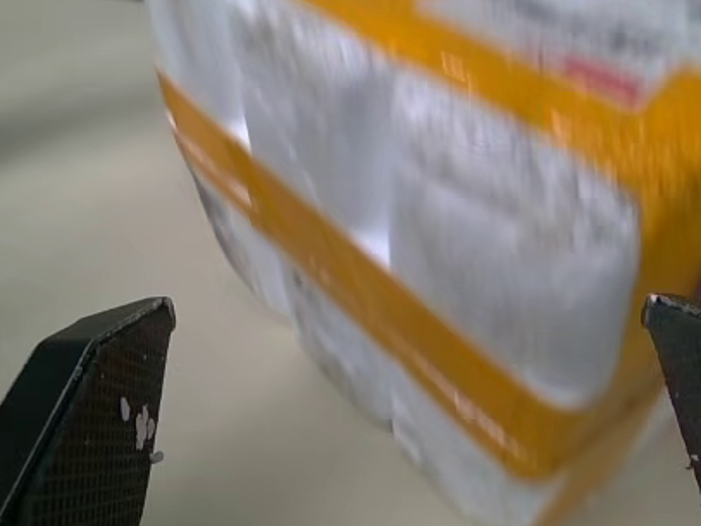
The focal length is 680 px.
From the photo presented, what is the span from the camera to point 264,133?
249mm

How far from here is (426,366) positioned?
240 mm

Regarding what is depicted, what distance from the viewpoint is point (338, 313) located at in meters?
0.284

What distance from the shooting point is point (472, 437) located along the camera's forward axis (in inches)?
9.24

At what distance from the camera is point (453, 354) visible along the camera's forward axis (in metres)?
0.221

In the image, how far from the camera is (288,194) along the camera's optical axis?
26.5 centimetres

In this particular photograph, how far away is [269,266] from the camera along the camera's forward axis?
334 mm

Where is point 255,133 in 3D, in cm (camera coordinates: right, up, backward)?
(-3.6, 4.9, -25.7)

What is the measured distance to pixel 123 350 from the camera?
3.13 inches

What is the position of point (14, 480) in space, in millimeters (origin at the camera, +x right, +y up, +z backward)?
(-29, -19, -56)

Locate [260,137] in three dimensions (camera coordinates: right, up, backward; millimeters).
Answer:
(-34, 47, -255)

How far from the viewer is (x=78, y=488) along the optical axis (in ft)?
0.213
